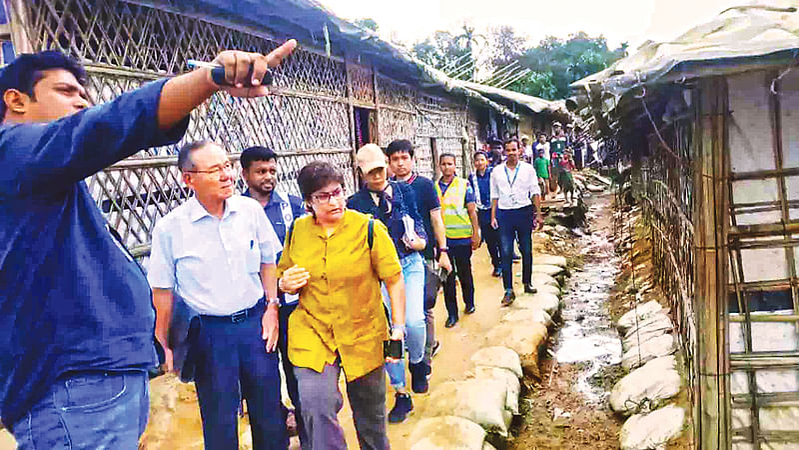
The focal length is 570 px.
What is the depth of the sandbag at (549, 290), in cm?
770.3
